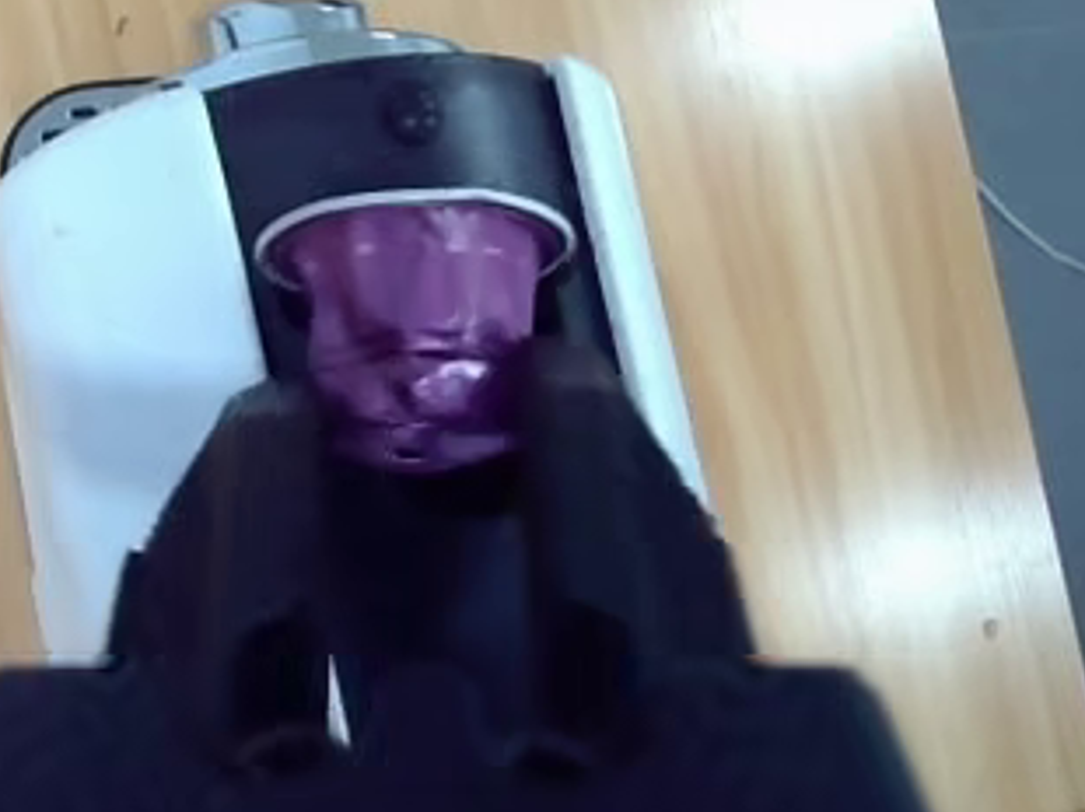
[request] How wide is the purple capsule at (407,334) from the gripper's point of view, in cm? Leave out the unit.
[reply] 2.5
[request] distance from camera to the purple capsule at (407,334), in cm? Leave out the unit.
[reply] 10.8
